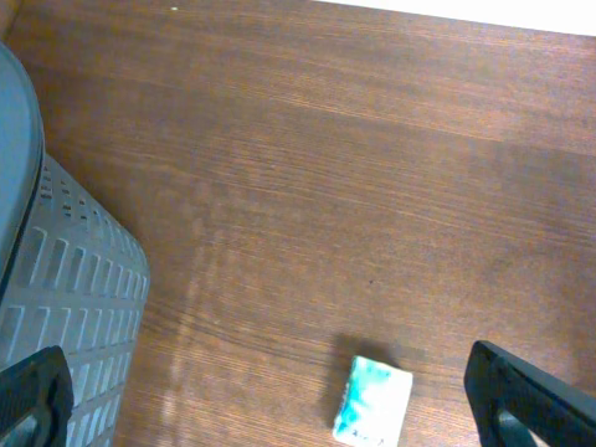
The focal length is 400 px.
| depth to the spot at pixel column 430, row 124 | 453 mm |
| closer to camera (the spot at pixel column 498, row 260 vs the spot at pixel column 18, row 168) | the spot at pixel column 18, row 168 |
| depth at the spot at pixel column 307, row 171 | 442 mm |
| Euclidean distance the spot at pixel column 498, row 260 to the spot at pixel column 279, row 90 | 298 mm |
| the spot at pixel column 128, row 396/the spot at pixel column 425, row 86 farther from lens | the spot at pixel column 425, row 86 |
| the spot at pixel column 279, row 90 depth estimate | 470 mm |
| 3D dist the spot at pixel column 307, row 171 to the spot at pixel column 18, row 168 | 319 mm |
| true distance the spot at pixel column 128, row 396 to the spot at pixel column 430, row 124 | 424 mm |
